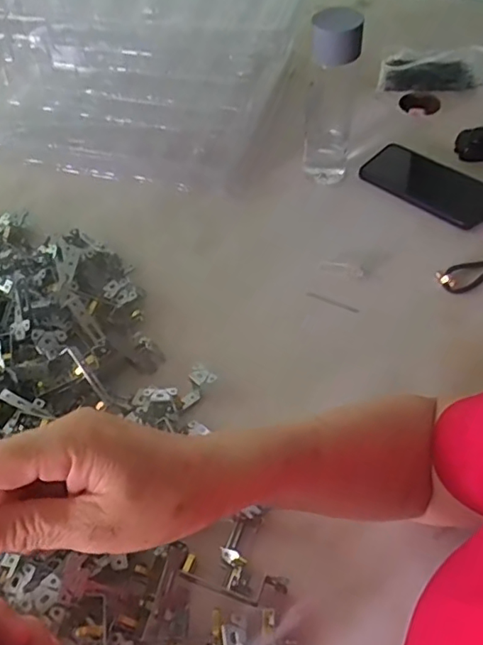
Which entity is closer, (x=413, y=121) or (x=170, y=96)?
(x=170, y=96)

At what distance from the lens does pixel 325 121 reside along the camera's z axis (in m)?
0.75

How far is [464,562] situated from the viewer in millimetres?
307

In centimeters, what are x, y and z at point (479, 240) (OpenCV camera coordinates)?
(28.4, -9.7, 65.8)

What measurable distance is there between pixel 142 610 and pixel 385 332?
380 millimetres

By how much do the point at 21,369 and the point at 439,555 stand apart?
412 millimetres

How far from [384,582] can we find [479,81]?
0.77 metres

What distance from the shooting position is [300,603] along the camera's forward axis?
435 mm

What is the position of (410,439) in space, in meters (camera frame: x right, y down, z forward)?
(0.119, 0.083, 0.385)

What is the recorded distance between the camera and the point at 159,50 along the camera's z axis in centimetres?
61.3

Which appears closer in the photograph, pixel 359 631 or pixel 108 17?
pixel 359 631

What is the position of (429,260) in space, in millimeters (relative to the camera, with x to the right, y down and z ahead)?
(223, -73, 654)

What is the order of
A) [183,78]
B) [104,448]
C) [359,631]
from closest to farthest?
1. [104,448]
2. [359,631]
3. [183,78]

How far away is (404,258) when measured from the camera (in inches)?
25.80

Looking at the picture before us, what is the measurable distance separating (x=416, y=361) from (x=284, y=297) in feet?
0.55

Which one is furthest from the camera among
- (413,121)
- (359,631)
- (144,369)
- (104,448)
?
(413,121)

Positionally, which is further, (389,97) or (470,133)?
(389,97)

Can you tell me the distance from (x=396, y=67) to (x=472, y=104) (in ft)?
0.46

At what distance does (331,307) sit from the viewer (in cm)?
62.5

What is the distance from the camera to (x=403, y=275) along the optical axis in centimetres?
64.0

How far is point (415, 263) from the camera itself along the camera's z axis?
0.65 meters

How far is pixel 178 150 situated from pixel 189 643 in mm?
572

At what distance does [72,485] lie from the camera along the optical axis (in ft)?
0.86
